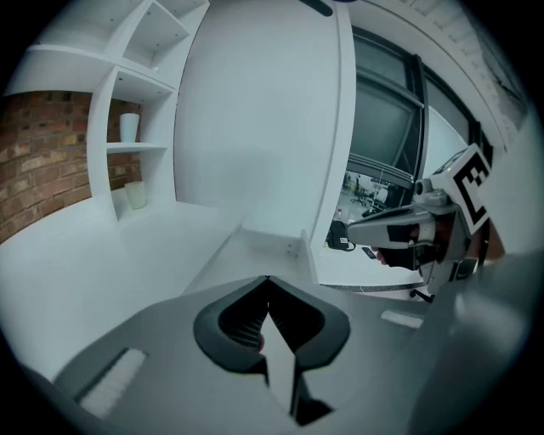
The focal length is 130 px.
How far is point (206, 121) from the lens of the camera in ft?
2.130

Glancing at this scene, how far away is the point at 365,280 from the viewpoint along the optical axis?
91.1 centimetres

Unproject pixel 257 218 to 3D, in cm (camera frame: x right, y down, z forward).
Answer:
(-9.2, 1.7, 85.1)

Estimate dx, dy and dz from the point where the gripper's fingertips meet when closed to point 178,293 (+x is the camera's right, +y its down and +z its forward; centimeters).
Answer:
(-15.2, 6.7, 4.6)

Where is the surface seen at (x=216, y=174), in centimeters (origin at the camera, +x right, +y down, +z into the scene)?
(-35.1, -26.9, 76.9)

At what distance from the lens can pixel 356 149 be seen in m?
0.872

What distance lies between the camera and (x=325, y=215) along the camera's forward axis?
774mm

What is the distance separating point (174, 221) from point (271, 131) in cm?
65.3

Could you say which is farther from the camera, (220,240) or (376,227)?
(220,240)

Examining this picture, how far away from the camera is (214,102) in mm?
599

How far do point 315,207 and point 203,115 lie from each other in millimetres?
931

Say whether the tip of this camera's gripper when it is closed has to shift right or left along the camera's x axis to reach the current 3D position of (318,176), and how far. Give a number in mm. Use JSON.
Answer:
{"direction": "right", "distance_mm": 270}

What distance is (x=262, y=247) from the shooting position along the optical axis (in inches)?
19.49

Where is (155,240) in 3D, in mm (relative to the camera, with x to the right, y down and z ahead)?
(-285, 61, 251)

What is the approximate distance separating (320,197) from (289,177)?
8.95 inches

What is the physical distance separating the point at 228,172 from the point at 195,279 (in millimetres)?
697

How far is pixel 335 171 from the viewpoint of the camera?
2.205ft

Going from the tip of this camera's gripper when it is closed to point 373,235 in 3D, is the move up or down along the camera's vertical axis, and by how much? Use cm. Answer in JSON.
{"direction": "up", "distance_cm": 3.0}

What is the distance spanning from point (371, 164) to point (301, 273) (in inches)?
42.83

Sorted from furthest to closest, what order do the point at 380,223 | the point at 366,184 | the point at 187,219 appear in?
the point at 366,184
the point at 187,219
the point at 380,223

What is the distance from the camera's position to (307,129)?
0.621 meters

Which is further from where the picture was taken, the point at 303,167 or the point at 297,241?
the point at 303,167

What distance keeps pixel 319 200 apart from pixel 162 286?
2.614ft

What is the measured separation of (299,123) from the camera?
61.3 cm

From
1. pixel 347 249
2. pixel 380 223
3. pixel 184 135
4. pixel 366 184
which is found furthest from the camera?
pixel 366 184

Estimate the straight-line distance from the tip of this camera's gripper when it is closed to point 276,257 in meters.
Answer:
0.378

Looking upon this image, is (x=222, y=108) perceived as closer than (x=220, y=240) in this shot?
No
